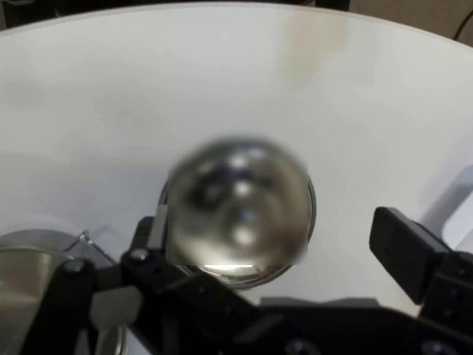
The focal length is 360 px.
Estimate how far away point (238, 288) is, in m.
0.22
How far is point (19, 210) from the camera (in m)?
0.20
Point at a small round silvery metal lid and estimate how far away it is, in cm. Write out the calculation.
Location: (239, 191)
Edge pixels: (238, 139), (242, 288)
Span in pixels = sqrt((242 - 238)^2 + (288 - 139)^2) = 149 px
True span: about 9.0 cm
Depth = focal length * true span / span in pixels = 360 * 9.0 / 149 = 21.7 cm
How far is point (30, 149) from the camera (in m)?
0.19
